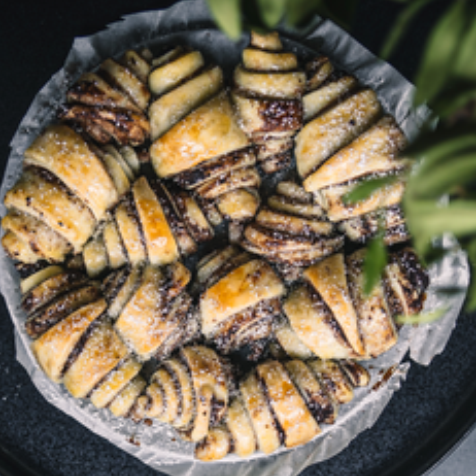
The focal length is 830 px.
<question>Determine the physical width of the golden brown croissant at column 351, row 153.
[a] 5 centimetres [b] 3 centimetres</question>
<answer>a</answer>
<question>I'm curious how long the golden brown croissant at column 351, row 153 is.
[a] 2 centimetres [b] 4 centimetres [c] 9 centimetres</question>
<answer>c</answer>
